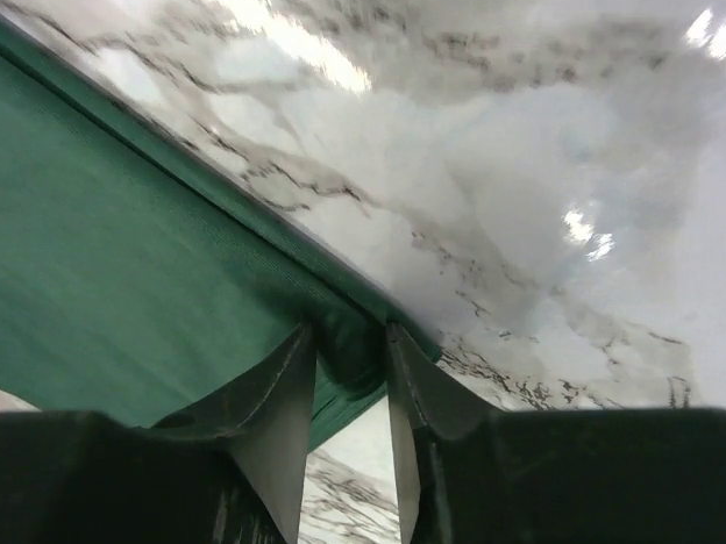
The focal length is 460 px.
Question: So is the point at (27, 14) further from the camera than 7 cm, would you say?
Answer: Yes

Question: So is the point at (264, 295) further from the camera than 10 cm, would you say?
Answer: Yes

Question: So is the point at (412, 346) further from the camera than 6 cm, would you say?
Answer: Yes

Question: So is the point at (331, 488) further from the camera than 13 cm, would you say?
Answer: Yes

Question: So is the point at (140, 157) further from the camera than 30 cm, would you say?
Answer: No

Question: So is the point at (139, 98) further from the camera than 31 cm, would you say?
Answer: No

